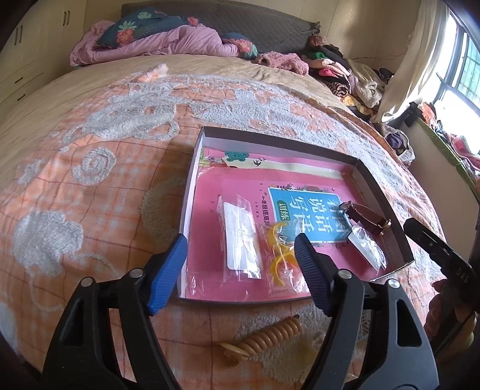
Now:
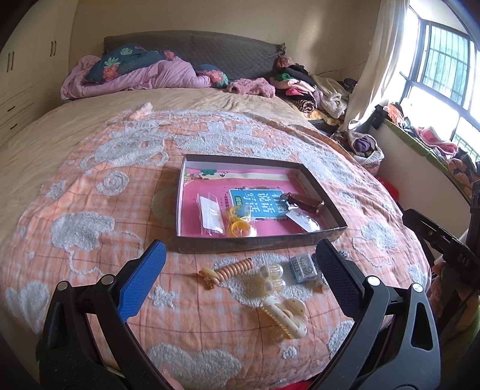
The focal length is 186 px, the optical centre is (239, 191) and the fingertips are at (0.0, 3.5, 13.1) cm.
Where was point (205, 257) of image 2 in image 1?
[227, 315]
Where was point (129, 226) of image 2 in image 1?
[102, 246]
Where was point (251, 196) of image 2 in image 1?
[300, 202]
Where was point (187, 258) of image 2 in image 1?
[196, 315]
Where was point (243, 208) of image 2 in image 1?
[292, 226]
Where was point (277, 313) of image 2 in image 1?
out of view
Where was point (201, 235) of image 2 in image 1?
[223, 283]
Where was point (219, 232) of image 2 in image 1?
[255, 277]
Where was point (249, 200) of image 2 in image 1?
[298, 209]
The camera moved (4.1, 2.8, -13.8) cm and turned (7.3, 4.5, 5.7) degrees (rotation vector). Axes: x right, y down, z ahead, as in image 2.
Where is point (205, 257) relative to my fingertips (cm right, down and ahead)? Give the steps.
In image 1: (227, 315)
Lens distortion: too large to triangulate
Depth ≈ 25.7 cm
Right of the camera ≈ -5.0 cm
Down from the camera ≈ 9.7 cm
Offset = (right, down, depth) - fingertips = (-5.0, 9.7, 25.7) - (0.0, 3.5, 13.1) = (-5.0, 6.2, 12.6) cm
Is that point where the fingertips would close? no
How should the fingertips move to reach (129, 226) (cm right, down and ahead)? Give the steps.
In image 1: (102, 246)
Lens distortion: too large to triangulate
Depth ≈ 25.9 cm
Right of the camera ≈ -17.9 cm
Down from the camera ≈ 5.6 cm
Offset = (right, down, depth) - fingertips = (-17.9, 5.6, 25.9) - (0.0, 3.5, 13.1) = (-17.9, 2.1, 12.8) cm
Is that point where the fingertips would close? no
